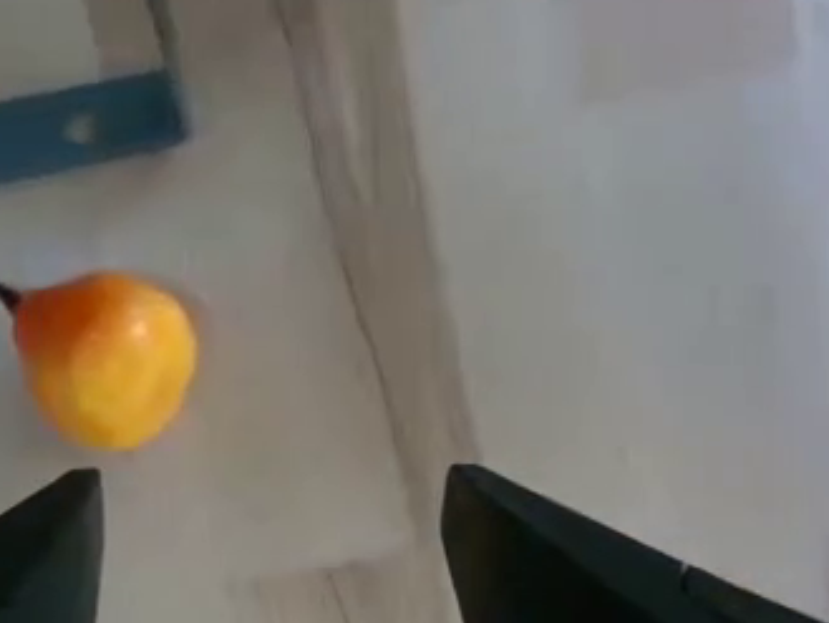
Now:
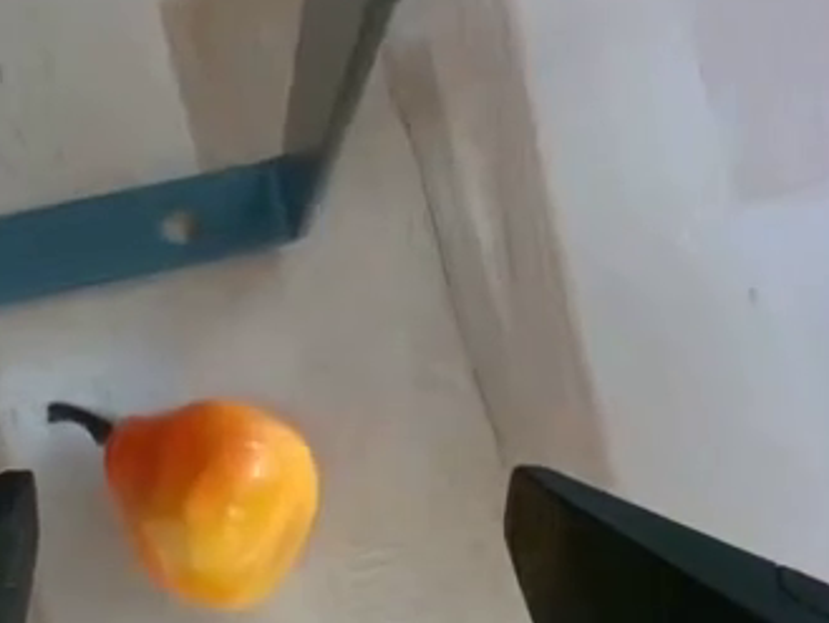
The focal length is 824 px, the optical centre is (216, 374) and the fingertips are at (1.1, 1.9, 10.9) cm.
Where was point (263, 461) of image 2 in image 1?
[141, 325]
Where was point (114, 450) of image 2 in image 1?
[20, 318]
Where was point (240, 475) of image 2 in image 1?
[124, 339]
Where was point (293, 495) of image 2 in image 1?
[168, 354]
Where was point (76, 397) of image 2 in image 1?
out of view
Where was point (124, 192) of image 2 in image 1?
[34, 97]
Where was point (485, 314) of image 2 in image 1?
[349, 200]
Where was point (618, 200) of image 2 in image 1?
[469, 96]
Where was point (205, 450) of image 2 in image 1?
[94, 317]
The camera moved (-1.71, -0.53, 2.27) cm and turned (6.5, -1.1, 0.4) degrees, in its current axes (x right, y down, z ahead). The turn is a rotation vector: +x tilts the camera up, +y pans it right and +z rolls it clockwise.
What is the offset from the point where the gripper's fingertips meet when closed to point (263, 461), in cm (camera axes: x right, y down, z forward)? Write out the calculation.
In image 1: (141, 325)
Lens distortion: small
Corrected for the turn = (141, 325) rotated by (-6.5, 1.1, -0.4) degrees = (157, 419)
Disparity in x = 157 − 263 = -106 px
Pixels from centre = 157 − 216 = -59 px
Depth = (focal length × move right − pixels from centre × move ahead) / disparity = (824 × (-1.71) − (-59) × 2.27) / (-106) = (-1409.04 − (-133.93)) / (-106) = -1275.11 / (-106) = 12.0 cm
Right of the camera = (x − centre x) × depth / focal length = (263 − 216) × 12.0 / 824 = 0.7 cm
Down from the camera = (y − centre y) × depth / focal length = (461 − 374) × 12.0 / 824 = 1.3 cm
Offset = (right, down, depth) − fingertips = (0.7, 1.3, 12.0) − (1.1, 1.9, 10.9) = (-0.4, -0.6, 1.1) cm
Is that point where the fingertips would close? maybe
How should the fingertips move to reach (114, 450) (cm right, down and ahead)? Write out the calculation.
In image 1: (20, 318)
Lens distortion: small
Corrected for the turn = (20, 318) rotated by (-6.5, 1.1, -0.4) degrees = (37, 413)
Disparity in x = 37 − 114 = -77 px
Pixels from centre = 37 − 216 = -179 px
Depth = (focal length × move right − pixels from centre × move ahead) / disparity = (824 × (-1.71) − (-179) × 2.27) / (-77) = (-1409.04 − (-406.33)) / (-77) = -1002.71 / (-77) = 13.0 cm
Right of the camera = (x − centre x) × depth / focal length = (114 − 216) × 13.0 / 824 = -1.6 cm
Down from the camera = (y − centre y) × depth / focal length = (450 − 374) × 13.0 / 824 = 1.2 cm
Offset = (right, down, depth) − fingertips = (-1.6, 1.2, 13.0) − (1.1, 1.9, 10.9) = (-2.7, -0.7, 2.1) cm
Is that point where the fingertips would close? no
